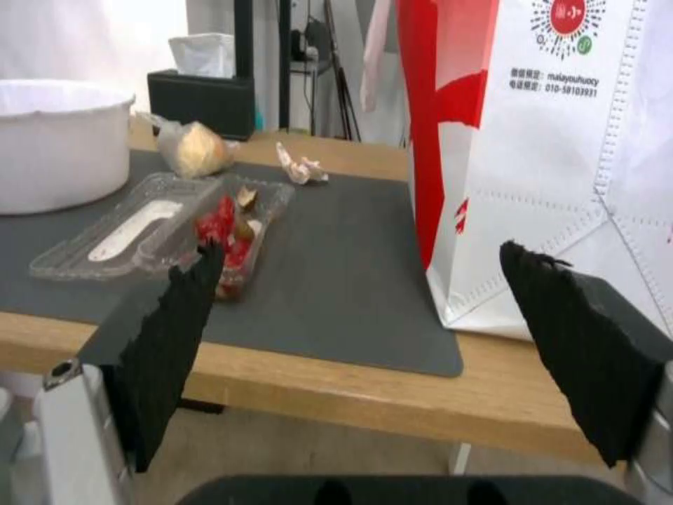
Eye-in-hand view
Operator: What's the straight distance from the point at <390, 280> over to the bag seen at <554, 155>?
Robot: 7 inches.
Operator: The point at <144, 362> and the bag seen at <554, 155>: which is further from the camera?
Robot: The bag seen at <554, 155>.
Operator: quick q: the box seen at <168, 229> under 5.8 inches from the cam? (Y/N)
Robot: N.
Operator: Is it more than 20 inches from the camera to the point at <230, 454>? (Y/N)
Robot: Y.
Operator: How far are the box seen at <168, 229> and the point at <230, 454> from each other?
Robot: 34 inches.
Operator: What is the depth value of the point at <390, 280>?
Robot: 15 inches.
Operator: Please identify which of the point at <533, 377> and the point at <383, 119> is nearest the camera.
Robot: The point at <533, 377>.
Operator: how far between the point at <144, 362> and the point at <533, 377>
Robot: 11 inches.
